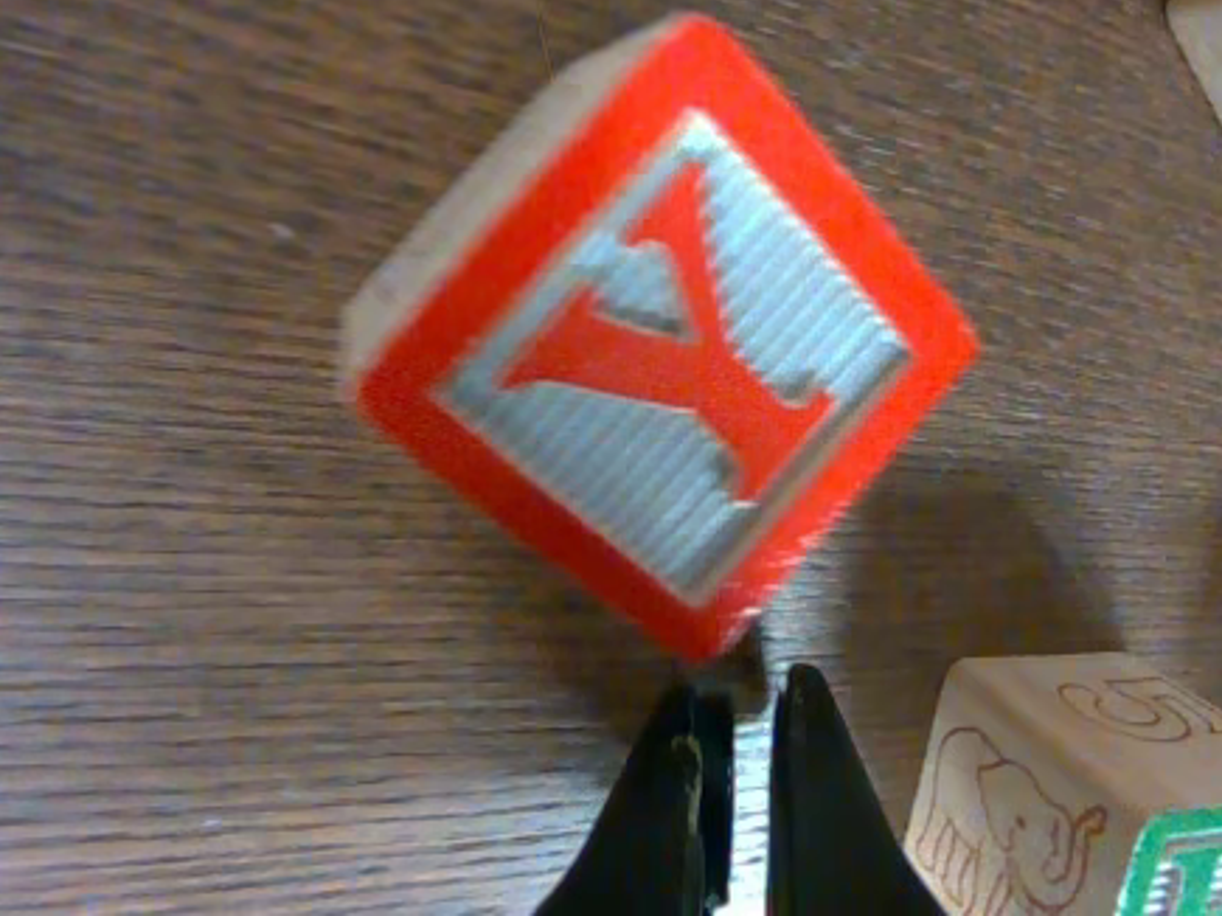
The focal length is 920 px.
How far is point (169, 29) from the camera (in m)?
0.069
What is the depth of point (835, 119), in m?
0.090
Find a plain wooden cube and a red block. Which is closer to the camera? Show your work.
Plain wooden cube: at (1105, 802), depth ≈ 8.7 cm
Red block: at (655, 338), depth ≈ 5.6 cm
Compare the depths: 5.6 < 8.7
Closer: red block
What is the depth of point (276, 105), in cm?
7.3
